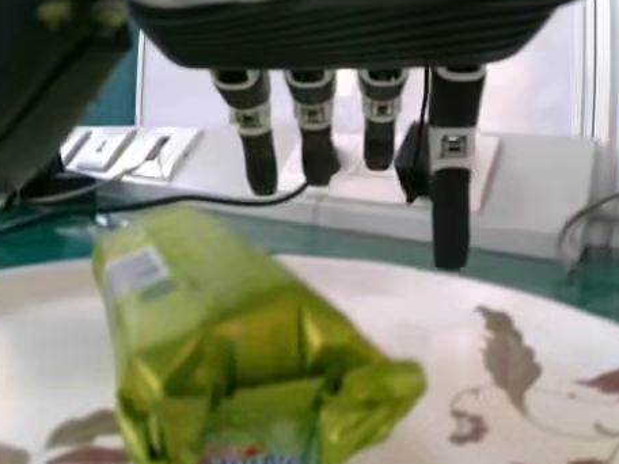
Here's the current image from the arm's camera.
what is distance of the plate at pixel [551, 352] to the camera 17.7 cm
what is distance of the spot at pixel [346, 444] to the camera 9.9 cm
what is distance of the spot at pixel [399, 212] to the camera 43.9 cm
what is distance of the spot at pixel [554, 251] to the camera 36.5 cm
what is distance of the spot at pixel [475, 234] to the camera 40.4 cm
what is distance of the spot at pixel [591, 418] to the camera 13.0 cm
